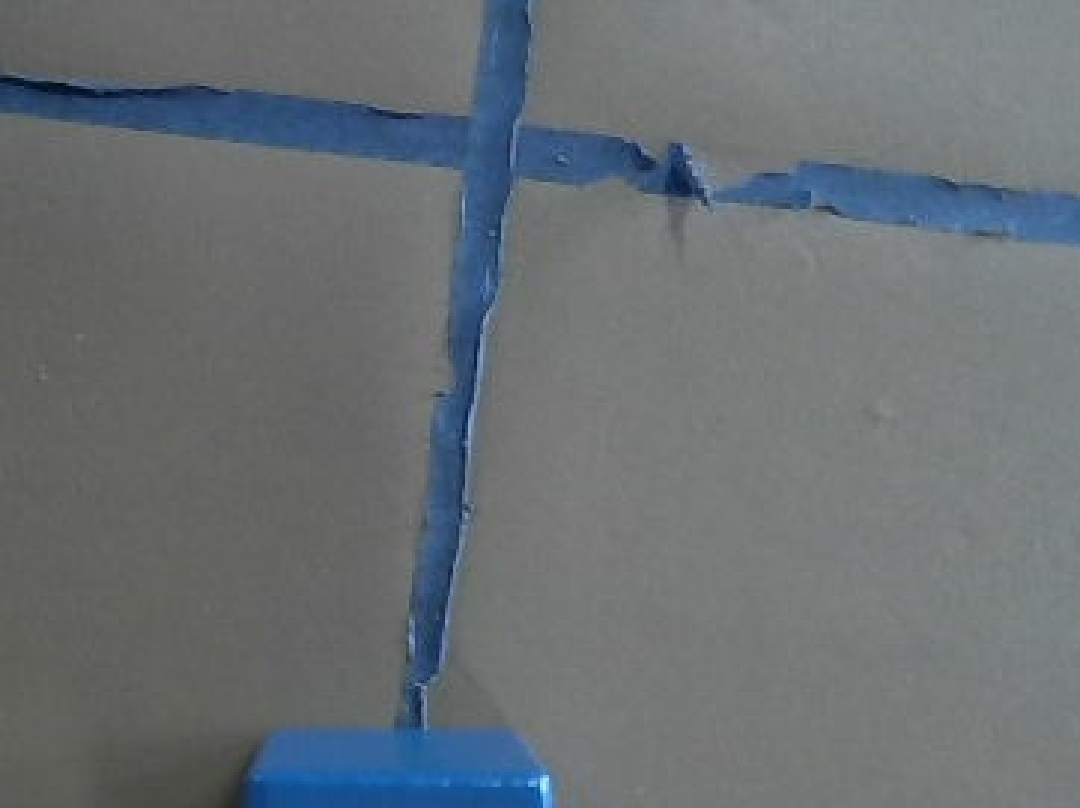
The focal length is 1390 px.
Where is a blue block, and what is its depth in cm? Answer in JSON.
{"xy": [314, 782], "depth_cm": 22.1}
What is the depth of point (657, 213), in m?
0.270
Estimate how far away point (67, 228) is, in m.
0.269
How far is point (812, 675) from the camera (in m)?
0.274
